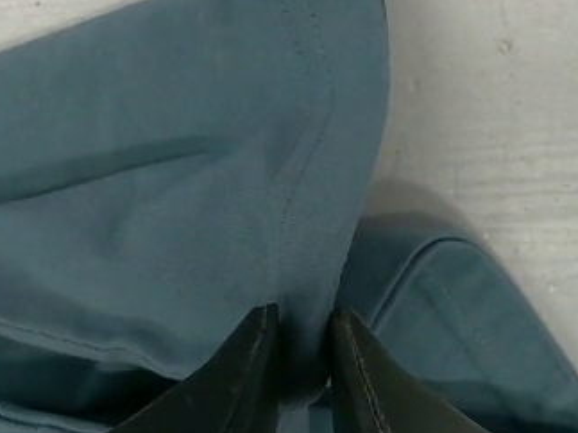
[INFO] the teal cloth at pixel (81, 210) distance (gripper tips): 8 cm
